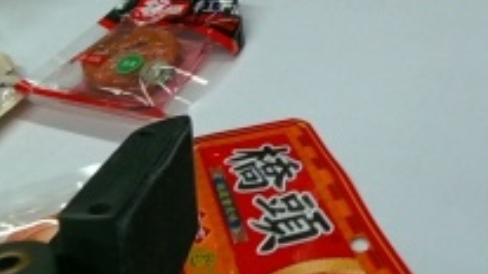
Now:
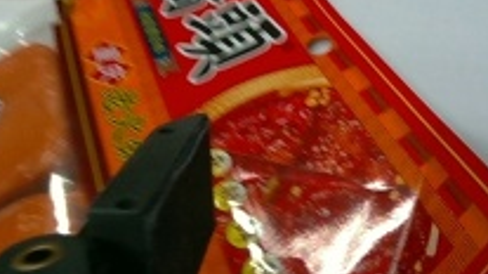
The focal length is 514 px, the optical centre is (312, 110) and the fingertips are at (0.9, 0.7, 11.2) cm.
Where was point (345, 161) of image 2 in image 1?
out of view
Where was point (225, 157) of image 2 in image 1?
out of view
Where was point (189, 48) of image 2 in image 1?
[257, 223]
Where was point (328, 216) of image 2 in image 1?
out of view
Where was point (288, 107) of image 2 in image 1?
out of view
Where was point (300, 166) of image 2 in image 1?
out of view
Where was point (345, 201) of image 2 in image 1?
out of view
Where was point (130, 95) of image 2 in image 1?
[210, 255]
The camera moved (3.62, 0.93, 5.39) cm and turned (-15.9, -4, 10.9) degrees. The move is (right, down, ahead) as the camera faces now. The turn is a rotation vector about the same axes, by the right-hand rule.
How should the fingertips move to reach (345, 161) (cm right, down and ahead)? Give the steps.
Match in image 1: out of view, so can't triangulate
Depth by eye ~ 12.9 cm
Right of the camera = (x - centre x) * depth / focal length = (345 - 312) * 12.9 / 514 = 0.8 cm
Down from the camera = (y - centre y) * depth / focal length = (161 - 110) * 12.9 / 514 = 1.3 cm
From the fingertips = (right, down, depth) - fingertips = (0.8, 1.3, 12.9) - (0.9, 0.7, 11.2) = (-0.1, 0.6, 1.7) cm
Between the fingers? maybe
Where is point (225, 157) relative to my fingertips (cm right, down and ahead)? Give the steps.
Match in image 1: out of view, so can't triangulate
Depth by eye ~ 13.7 cm
Right of the camera = (x - centre x) * depth / focal length = (225 - 312) * 13.7 / 514 = -2.3 cm
Down from the camera = (y - centre y) * depth / focal length = (157 - 110) * 13.7 / 514 = 1.3 cm
From the fingertips = (right, down, depth) - fingertips = (-2.3, 1.3, 13.7) - (0.9, 0.7, 11.2) = (-3.2, 0.6, 2.5) cm
Between the fingers? no
